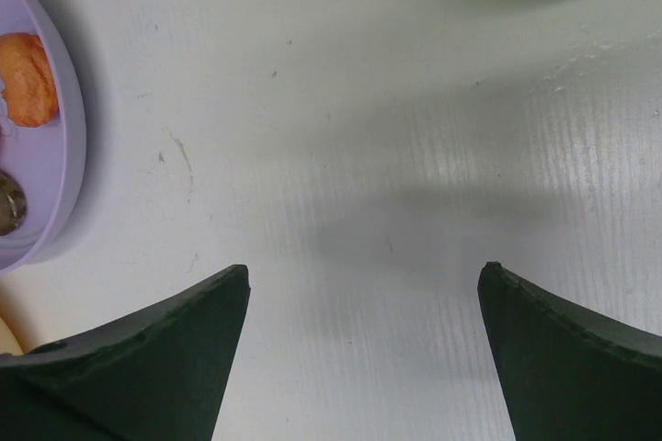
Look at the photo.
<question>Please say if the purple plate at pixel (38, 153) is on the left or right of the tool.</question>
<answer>Confirmed: left.</answer>
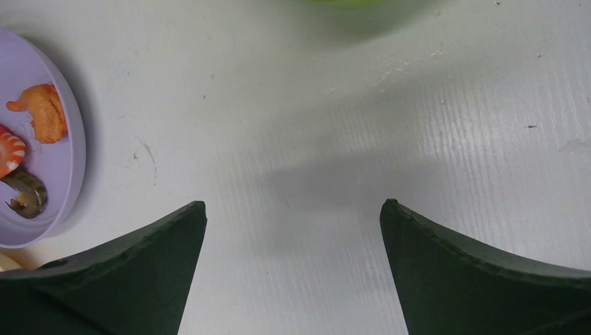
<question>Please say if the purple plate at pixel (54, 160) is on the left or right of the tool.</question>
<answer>Confirmed: left.</answer>
